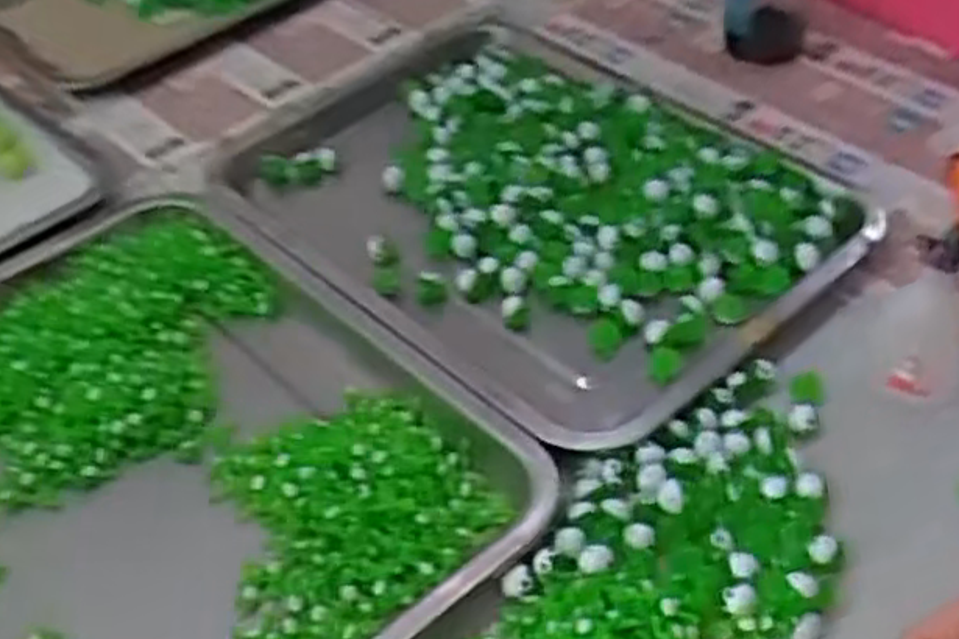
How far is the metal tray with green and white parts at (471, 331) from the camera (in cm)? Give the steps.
Edge pixels: (213, 167), (885, 229)
Real span ≈ 40.6 cm
Span in the image = sqrt((885 - 213)^2 + (229 - 167)^2) = 675 px
Focal length ≈ 1060 px
Distance = focal length * real span / span in the image = 1060 * 40.6 / 675 = 63.8 cm
